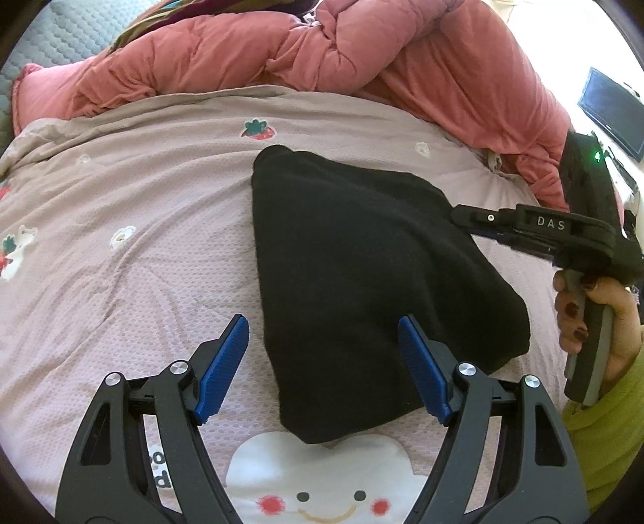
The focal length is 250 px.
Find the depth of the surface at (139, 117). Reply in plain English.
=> The camera is 29.3 cm from the surface at (139, 117).
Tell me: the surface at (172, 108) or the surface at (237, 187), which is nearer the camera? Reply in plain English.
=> That's the surface at (237, 187).
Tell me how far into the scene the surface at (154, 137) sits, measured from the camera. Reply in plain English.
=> That's 27.5 cm.
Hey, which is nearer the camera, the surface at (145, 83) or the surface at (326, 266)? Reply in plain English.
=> The nearer one is the surface at (326, 266).
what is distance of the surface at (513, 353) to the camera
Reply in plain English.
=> Looks like 14.2 cm.
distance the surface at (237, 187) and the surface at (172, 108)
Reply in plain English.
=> Just about 26.3 cm.
